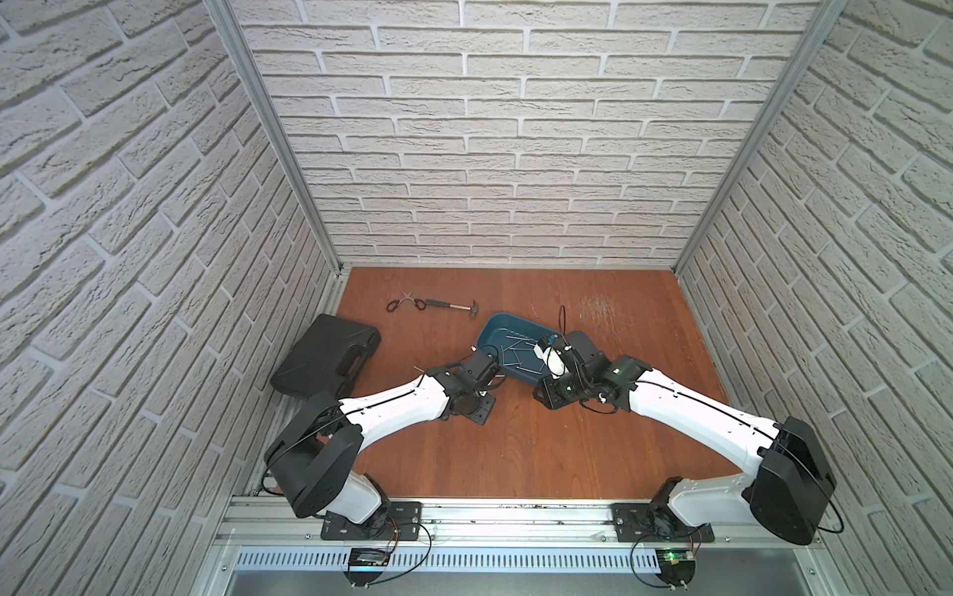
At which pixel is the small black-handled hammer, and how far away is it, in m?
(473, 309), 1.103 m
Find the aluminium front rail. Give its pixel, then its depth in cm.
(453, 538), 74.8 cm
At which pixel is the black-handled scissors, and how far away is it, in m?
(392, 306), 1.120 m
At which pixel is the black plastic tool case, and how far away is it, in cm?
(330, 345), 96.5 cm
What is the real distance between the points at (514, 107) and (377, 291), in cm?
67.7
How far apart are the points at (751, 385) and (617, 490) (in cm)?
45.7
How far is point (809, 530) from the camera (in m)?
0.41
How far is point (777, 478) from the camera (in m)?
0.40
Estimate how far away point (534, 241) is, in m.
1.19
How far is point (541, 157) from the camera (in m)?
0.97
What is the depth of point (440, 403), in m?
0.59
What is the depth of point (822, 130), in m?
0.73
